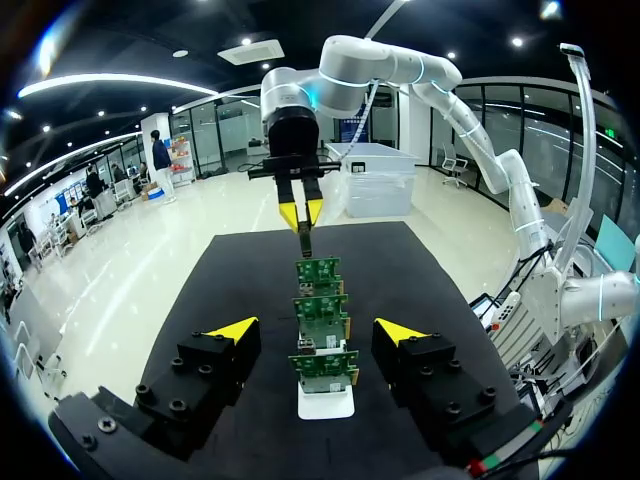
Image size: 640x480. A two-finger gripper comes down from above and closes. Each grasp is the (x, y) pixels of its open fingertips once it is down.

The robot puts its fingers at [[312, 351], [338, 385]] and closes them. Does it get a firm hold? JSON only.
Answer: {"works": true}

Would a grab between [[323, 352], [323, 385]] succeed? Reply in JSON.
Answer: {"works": true}

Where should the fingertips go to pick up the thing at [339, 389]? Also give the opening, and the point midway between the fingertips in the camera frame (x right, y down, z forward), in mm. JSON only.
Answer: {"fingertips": [[283, 373], [363, 360]], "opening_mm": 84, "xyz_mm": [2, 128, 189]}

